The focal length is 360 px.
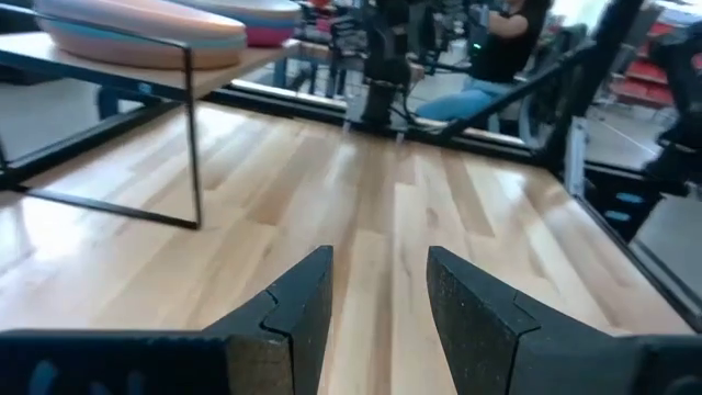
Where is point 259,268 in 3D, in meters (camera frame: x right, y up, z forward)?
(-0.089, -0.063, 0.334)

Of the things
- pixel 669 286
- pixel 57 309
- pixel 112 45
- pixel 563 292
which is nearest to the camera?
pixel 57 309

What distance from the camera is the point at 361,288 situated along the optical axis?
33.4 centimetres

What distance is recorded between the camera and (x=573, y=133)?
66.5 centimetres

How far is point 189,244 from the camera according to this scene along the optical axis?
1.126 feet

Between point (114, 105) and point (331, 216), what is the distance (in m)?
0.433

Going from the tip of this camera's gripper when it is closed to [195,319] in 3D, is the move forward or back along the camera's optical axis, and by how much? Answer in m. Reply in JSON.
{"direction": "forward", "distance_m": 0.163}

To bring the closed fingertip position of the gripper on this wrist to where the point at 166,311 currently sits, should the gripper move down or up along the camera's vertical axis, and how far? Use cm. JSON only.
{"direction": "down", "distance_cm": 6.6}

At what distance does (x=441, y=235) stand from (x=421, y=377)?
0.667ft

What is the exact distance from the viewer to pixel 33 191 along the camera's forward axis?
1.209ft

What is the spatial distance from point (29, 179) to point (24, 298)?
191 millimetres

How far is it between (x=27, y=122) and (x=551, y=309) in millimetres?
3071

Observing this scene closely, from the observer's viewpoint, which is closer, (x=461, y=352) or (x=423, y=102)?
(x=461, y=352)

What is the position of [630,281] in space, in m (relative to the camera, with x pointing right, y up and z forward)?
(0.332, -0.097, 0.422)

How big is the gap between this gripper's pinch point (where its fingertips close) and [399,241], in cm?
30.5

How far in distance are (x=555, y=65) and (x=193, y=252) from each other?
679 millimetres

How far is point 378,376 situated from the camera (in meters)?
0.258

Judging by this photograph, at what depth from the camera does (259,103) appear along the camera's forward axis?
2.357ft

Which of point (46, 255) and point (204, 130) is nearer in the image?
point (46, 255)

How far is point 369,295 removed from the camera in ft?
1.075

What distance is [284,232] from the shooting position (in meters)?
0.388

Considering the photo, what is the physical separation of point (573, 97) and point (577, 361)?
29.53 inches

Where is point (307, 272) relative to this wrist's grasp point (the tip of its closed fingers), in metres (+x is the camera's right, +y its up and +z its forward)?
(-0.021, 0.002, -0.025)

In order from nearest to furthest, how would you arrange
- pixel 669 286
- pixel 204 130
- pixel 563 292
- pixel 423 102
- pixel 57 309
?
pixel 57 309, pixel 563 292, pixel 669 286, pixel 204 130, pixel 423 102

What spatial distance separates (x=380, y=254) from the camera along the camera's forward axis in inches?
15.15

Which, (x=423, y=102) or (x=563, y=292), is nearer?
(x=563, y=292)

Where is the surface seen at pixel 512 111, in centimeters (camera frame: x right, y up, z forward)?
(95.1, 53.4, 211.4)
